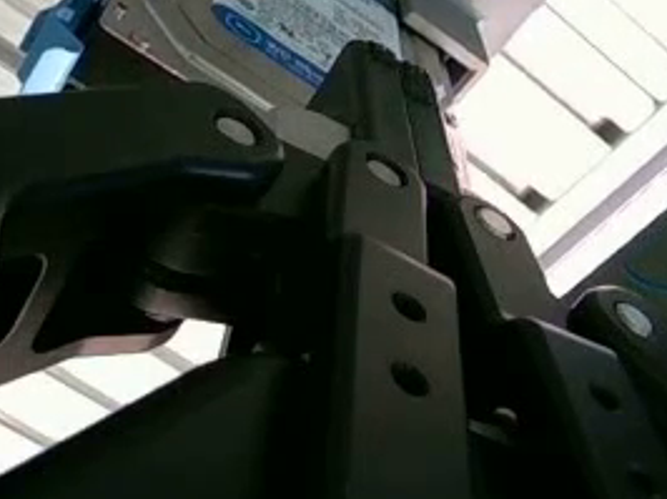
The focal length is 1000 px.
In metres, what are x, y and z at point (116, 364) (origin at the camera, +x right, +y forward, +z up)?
(-0.096, 0.442, -0.051)

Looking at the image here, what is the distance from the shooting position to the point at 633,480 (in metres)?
0.09

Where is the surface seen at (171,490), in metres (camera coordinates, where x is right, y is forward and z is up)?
(-0.012, 0.074, -0.018)

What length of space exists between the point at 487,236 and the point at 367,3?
190 millimetres

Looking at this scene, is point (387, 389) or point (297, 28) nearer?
point (387, 389)

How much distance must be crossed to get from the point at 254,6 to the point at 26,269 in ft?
0.50

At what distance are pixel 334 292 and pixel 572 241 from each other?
326 millimetres

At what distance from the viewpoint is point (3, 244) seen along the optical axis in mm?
92

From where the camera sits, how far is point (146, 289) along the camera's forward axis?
0.11m

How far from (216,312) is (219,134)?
0.02m

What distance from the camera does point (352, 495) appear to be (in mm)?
71

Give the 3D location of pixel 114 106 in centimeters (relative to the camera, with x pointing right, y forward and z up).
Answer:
(-2.4, 10.7, 1.6)

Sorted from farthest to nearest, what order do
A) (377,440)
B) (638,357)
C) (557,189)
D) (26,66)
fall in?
(557,189) > (26,66) > (638,357) > (377,440)

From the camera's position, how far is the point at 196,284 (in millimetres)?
115

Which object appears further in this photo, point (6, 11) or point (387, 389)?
point (6, 11)

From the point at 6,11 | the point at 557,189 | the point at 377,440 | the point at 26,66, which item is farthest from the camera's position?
the point at 557,189

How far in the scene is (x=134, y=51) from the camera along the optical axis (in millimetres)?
192

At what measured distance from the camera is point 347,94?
15.3 centimetres

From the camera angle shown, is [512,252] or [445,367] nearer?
[445,367]

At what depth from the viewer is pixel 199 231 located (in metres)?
0.11

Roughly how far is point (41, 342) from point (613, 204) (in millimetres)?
322

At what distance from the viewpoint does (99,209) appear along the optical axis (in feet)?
0.33

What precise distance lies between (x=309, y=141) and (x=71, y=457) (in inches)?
2.67
